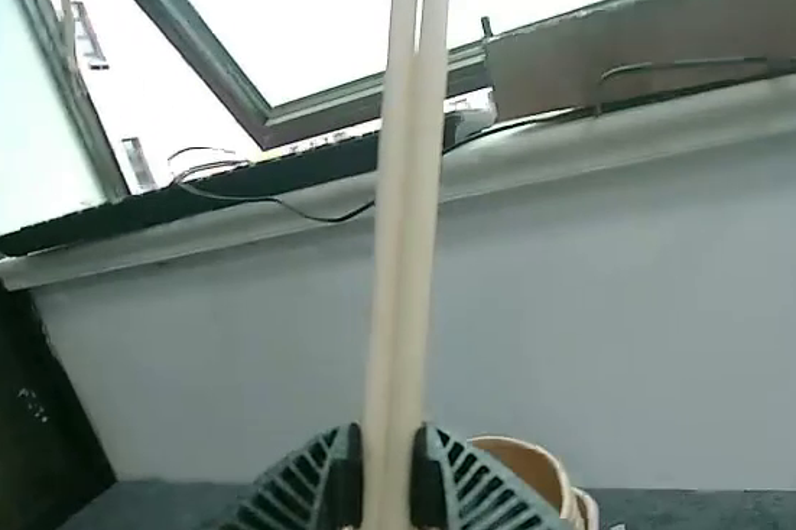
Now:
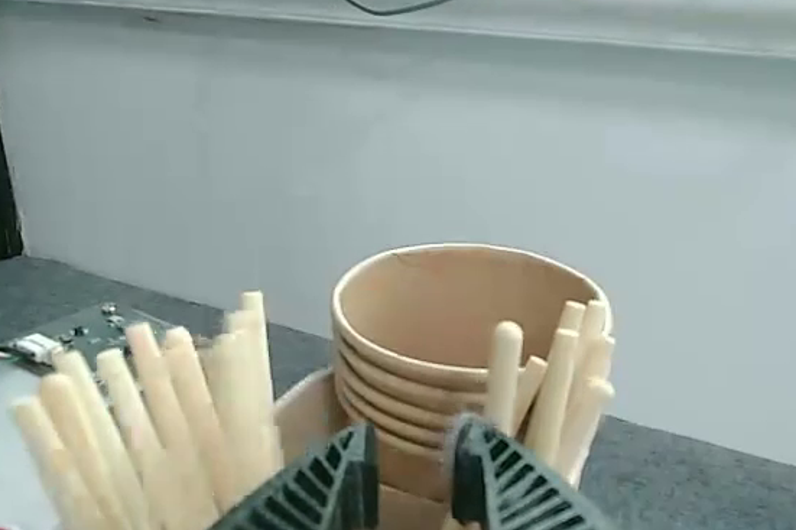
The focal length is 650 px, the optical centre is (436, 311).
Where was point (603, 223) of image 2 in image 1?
[590, 324]
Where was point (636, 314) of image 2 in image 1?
[651, 395]
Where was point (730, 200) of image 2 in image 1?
[691, 275]
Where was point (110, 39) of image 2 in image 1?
[139, 289]
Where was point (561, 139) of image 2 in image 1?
[527, 264]
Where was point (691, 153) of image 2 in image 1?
[641, 246]
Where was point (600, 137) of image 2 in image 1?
[559, 254]
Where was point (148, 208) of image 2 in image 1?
[207, 417]
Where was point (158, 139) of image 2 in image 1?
[199, 357]
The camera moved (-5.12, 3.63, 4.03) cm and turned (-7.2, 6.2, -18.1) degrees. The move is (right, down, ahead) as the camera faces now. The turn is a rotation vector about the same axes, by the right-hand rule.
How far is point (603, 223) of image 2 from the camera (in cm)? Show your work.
Same point in image 1: (590, 324)
Lens distortion: small
Without the rotation = (590, 324) rotated by (7.2, -6.2, 18.1) degrees = (520, 279)
Parallax in x = 520 - 603 = -83 px
Pixels from centre = 520 - 436 = 84 px
Depth = (focal length × move right - pixels from centre × move ahead) / parallax = (650 × (-5.12) - 84 × 4.03) / (-83) = (-3328 - 338.52) / (-83) = -3666.52 / (-83) = 44.2 cm
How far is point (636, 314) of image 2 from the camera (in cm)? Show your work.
Same point in image 1: (651, 395)
Lens distortion: small
Without the rotation = (651, 395) rotated by (7.2, -6.2, 18.1) degrees = (552, 362)
Parallax in x = 552 - 636 = -84 px
Pixels from centre = 552 - 436 = 116 px
Depth = (focal length × move right - pixels from centre × move ahead) / parallax = (650 × (-5.12) - 116 × 4.03) / (-84) = (-3328 - 467.48) / (-84) = -3795.48 / (-84) = 45.2 cm
